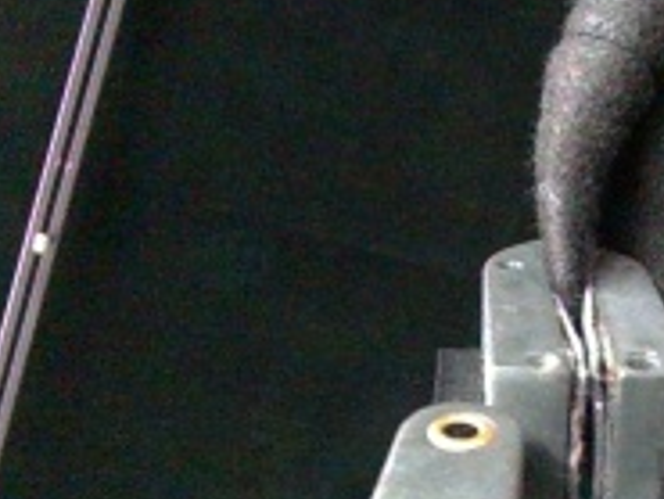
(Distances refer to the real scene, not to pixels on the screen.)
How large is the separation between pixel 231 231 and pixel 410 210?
262 mm

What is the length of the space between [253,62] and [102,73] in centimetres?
18.5

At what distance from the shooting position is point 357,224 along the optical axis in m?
1.183

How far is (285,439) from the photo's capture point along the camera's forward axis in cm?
127.8

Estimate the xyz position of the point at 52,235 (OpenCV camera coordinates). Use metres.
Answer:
(-0.345, -0.018, 1.080)

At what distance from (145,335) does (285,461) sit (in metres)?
0.305

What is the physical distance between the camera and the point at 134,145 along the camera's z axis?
110.2 centimetres

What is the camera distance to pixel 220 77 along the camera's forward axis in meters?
1.091

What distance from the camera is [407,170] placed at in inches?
45.96

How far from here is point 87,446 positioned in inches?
48.44

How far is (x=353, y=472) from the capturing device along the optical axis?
1.316 metres

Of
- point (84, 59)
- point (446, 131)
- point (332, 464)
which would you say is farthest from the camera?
point (332, 464)

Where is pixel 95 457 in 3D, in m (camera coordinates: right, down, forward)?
(-0.339, 0.308, 1.239)

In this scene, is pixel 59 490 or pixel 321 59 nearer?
pixel 321 59

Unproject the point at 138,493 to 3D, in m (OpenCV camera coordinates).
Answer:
(-0.286, 0.374, 1.270)

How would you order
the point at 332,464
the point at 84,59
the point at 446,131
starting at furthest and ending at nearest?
the point at 332,464, the point at 446,131, the point at 84,59

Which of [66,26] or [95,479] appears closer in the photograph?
[66,26]

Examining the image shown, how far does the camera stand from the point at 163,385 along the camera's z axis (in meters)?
1.219

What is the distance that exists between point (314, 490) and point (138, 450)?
0.283 meters

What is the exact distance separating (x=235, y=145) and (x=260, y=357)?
1.066 ft

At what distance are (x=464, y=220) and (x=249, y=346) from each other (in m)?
0.377

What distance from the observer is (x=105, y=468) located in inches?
49.11
